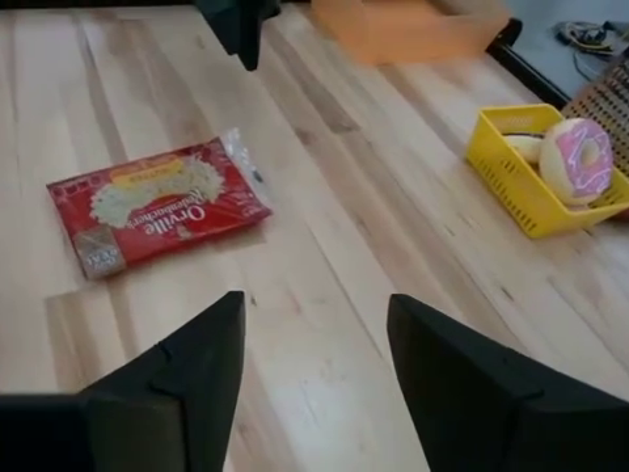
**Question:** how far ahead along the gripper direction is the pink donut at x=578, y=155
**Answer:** The pink donut at x=578, y=155 is 29.7 cm ahead.

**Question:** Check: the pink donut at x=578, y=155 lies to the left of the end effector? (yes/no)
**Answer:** No.

